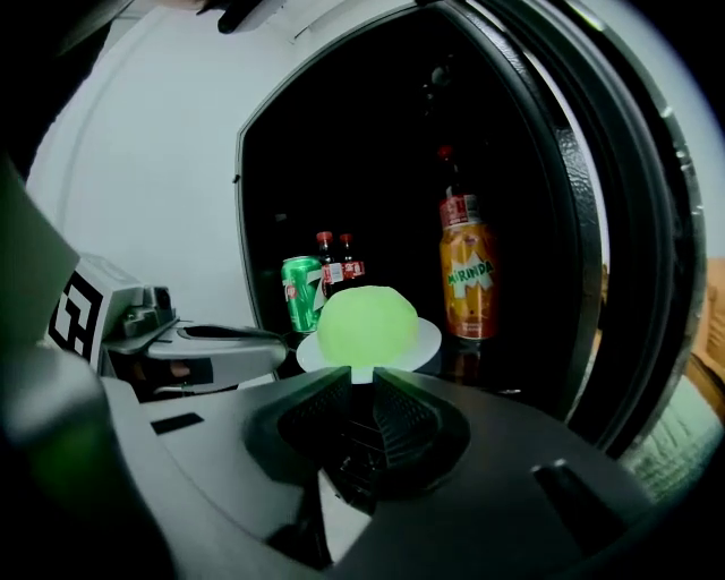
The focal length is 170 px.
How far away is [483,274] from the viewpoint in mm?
128

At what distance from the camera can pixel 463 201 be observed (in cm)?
17.2

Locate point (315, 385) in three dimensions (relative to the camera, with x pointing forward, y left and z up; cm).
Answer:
(7.3, 2.3, -4.7)

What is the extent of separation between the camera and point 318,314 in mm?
243

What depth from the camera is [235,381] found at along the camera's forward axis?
9.9 centimetres

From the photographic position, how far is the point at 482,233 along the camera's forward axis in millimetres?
125

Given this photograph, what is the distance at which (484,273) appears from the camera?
12.7 cm

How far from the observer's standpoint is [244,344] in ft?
0.372

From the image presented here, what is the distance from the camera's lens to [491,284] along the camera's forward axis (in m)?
0.127

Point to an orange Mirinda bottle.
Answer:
[469,282]

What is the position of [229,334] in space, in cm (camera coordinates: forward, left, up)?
(12.8, 12.0, -4.3)

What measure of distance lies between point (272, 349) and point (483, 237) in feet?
0.665
